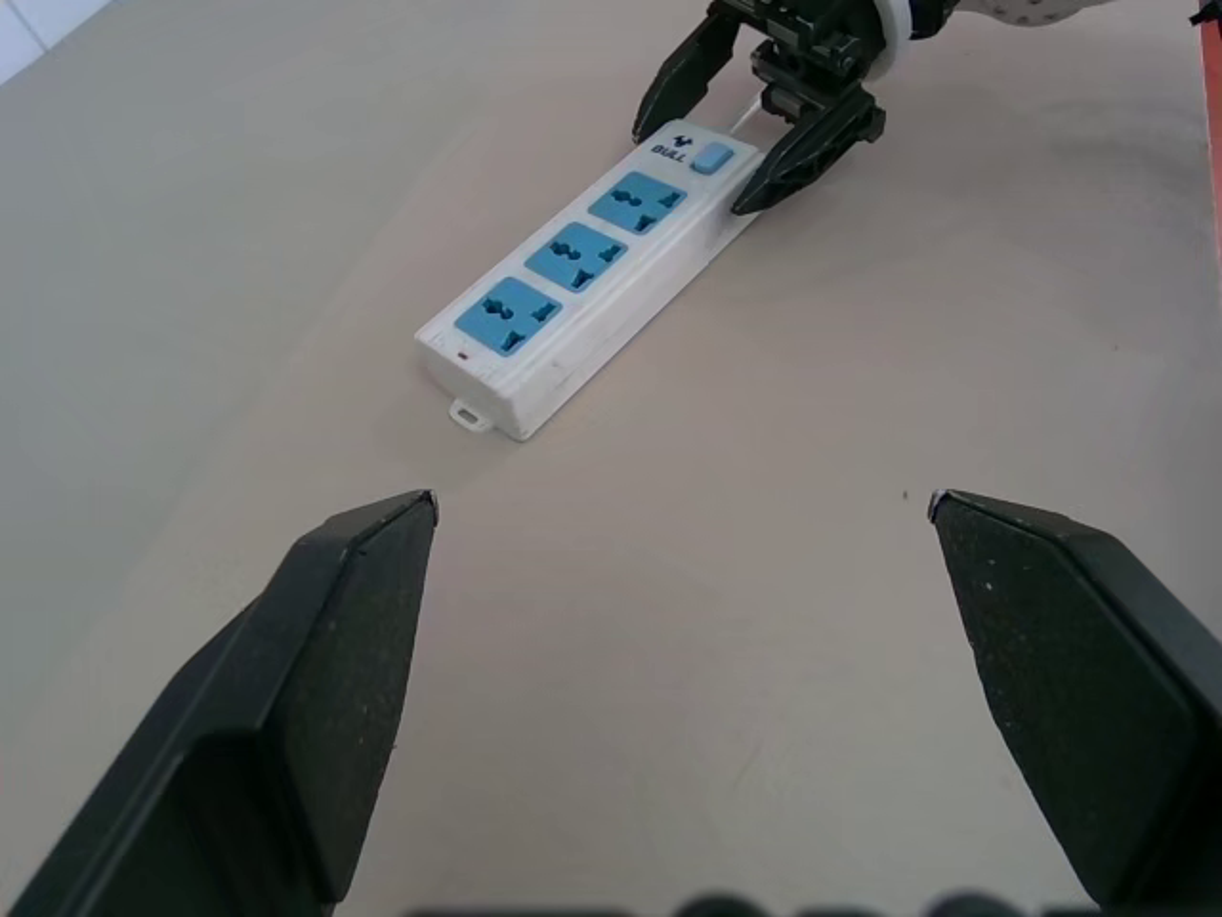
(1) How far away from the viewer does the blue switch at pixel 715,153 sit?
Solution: Maybe 0.344 m.
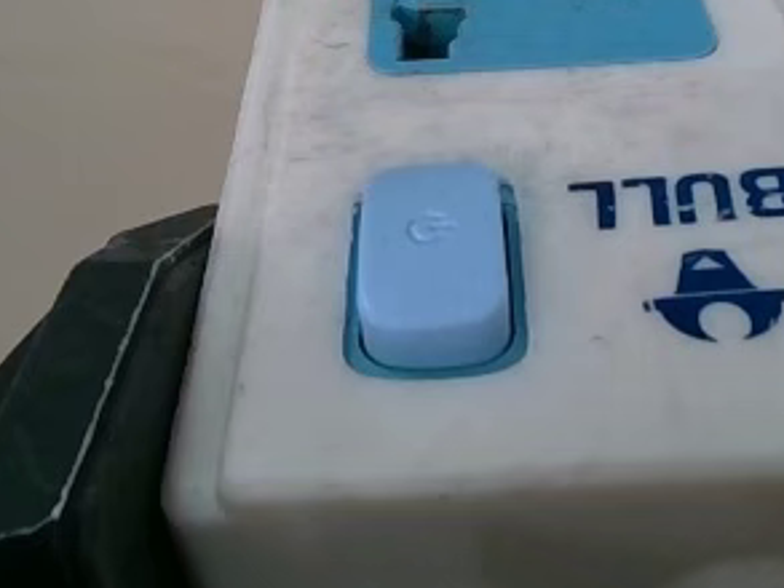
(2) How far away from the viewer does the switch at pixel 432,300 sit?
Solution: Maybe 0.070 m.
